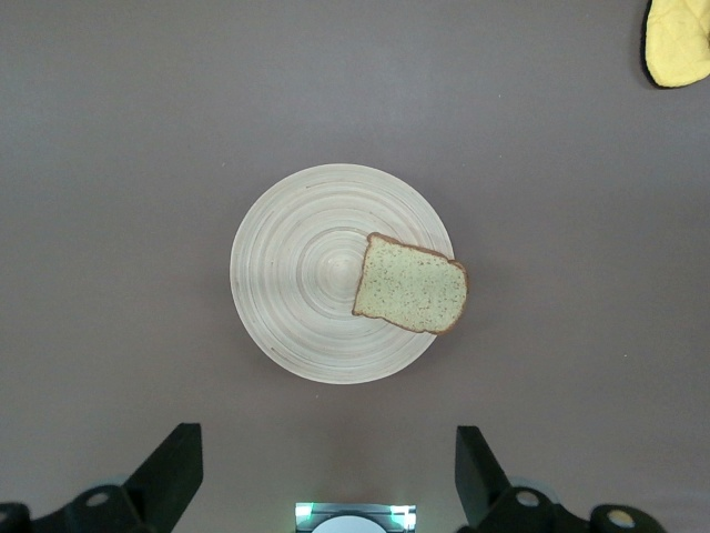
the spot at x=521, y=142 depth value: 55.8 cm
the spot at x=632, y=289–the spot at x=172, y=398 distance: 69.4 cm
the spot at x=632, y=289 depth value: 60.0 cm
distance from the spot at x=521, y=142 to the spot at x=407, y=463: 50.2 cm
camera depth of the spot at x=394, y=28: 53.0 cm
